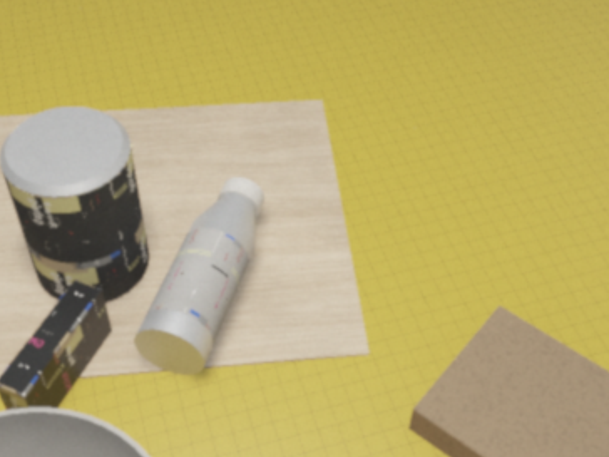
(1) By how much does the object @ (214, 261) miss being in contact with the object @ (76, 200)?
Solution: About 2.2 centimeters.
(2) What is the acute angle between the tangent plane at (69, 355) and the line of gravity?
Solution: About 0 deg.
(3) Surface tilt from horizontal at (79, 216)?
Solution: About 90 deg.
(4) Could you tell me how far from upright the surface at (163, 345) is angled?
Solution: About 0 deg.
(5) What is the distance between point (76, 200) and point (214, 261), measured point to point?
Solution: About 9.4 centimeters.
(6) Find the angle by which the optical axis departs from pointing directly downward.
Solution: About 41 deg.
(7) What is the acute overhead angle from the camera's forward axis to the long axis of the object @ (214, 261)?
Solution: About 15 deg.
